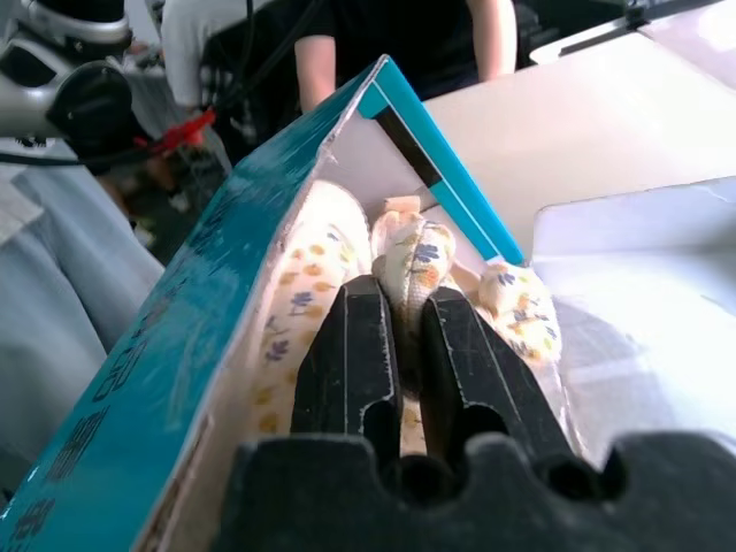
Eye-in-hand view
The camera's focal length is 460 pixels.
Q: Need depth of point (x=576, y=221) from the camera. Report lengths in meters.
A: 0.281 meters
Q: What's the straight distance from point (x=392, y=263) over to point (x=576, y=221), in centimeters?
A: 22.9 centimeters
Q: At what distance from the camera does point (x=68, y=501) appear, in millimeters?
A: 109 millimeters
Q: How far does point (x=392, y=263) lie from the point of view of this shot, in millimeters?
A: 92 millimeters
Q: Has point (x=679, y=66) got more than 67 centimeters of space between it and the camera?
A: no
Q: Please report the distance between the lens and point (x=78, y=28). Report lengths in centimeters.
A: 27.1 centimeters
